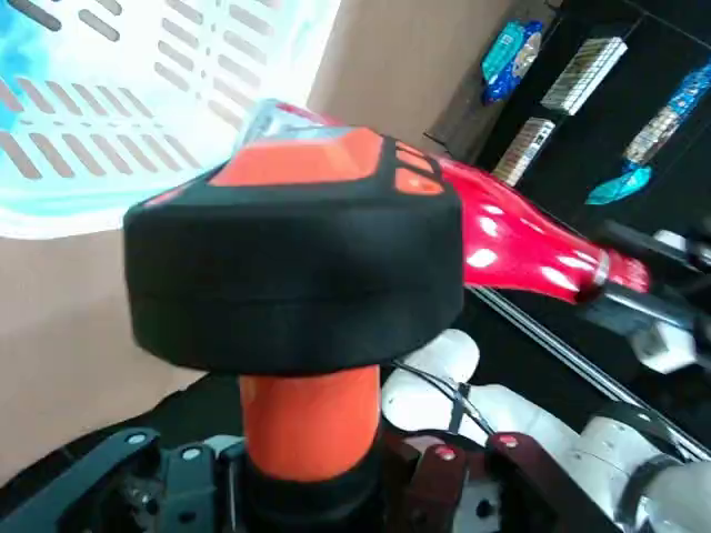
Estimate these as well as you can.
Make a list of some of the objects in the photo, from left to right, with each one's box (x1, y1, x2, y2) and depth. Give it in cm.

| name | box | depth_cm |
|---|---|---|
| white plastic basket | [0, 0, 339, 239] | 35.8 |
| blue snack package | [482, 20, 543, 104] | 92.0 |

